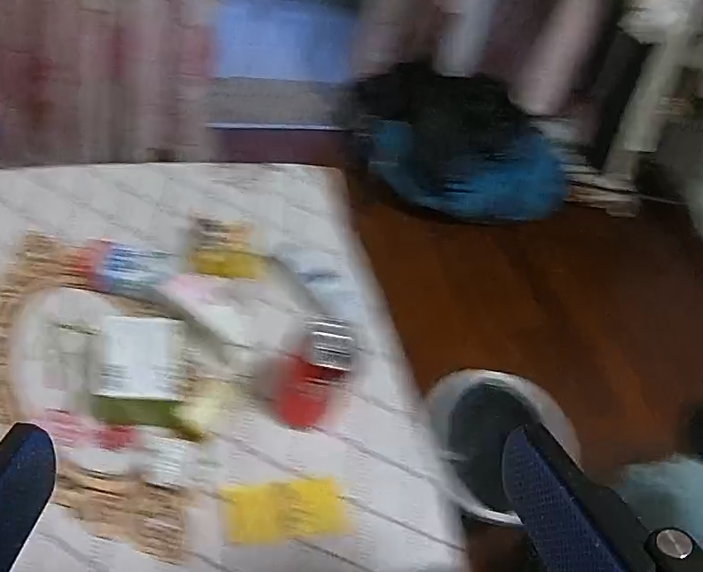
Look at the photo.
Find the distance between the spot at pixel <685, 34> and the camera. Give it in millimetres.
1151 millimetres
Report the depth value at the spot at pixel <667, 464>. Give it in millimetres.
598 millimetres
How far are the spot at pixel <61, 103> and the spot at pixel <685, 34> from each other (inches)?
62.4 inches
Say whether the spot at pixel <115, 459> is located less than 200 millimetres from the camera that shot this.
nope
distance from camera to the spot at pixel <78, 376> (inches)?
18.8 inches
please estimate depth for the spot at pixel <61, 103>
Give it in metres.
1.044 metres
